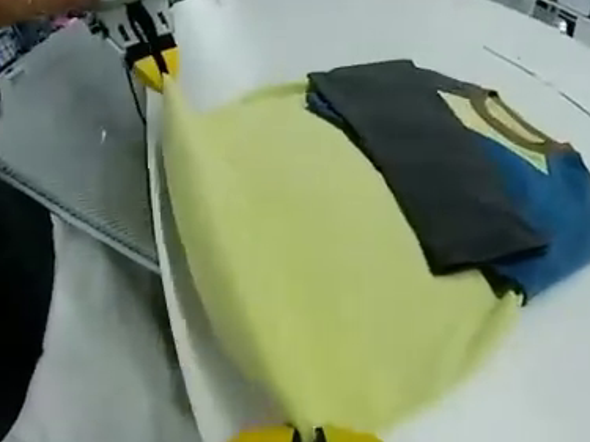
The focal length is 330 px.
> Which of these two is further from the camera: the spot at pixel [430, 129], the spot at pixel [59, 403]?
Looks like the spot at pixel [430, 129].
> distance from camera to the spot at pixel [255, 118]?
That's 0.337m.
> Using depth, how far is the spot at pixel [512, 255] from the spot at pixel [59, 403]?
approx 0.306m
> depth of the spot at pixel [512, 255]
It's 0.184m away.
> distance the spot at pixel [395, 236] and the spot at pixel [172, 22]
Roughly 0.328m.
